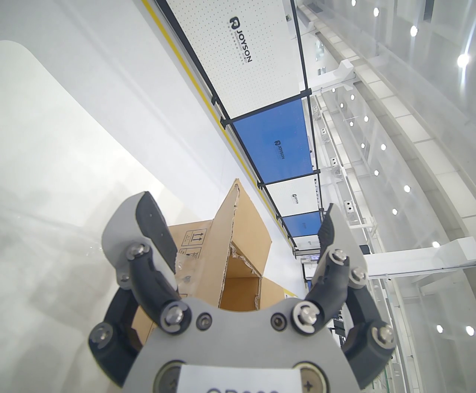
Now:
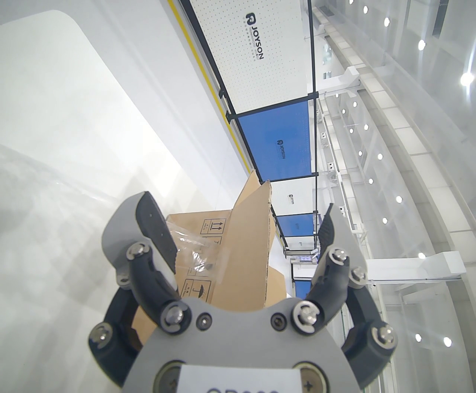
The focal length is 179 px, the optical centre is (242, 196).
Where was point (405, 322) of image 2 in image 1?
[424, 314]
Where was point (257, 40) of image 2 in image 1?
[243, 43]
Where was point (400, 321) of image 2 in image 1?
[420, 313]
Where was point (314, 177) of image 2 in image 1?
[316, 174]
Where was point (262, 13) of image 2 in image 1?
[246, 16]
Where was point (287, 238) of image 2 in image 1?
[295, 238]
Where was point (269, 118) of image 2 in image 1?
[264, 120]
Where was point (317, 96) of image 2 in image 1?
[310, 93]
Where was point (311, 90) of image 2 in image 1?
[303, 88]
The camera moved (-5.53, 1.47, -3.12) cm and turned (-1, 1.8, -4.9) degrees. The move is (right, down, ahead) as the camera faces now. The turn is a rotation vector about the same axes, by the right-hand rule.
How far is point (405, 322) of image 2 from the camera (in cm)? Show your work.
Match in image 1: (424, 314)
Lens distortion: too large to triangulate
Estimated depth ≈ 648.2 cm
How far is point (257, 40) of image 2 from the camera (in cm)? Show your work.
Match in image 1: (243, 43)
Lens distortion: too large to triangulate
Estimated depth ≈ 168.9 cm
